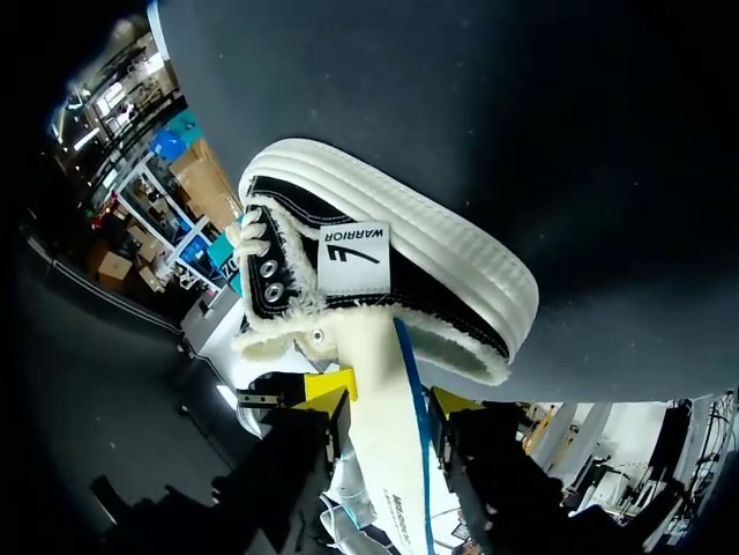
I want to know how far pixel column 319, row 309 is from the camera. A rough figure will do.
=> 11 cm
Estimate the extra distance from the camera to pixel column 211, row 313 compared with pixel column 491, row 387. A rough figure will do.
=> 290 cm
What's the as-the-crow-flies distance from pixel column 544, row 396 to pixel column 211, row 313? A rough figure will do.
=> 421 cm
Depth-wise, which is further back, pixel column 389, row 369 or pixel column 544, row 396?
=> Pixel column 544, row 396
